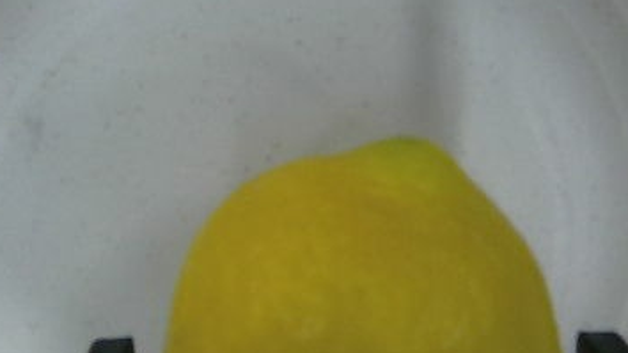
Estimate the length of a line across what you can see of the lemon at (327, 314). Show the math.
Actual size ~ 6.2 cm
Endpoints: (171, 314), (552, 314)
Apparent size = 552 - 171 = 381 px
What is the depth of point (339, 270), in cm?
12.2
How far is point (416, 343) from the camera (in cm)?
11.8
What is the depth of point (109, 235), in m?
0.160
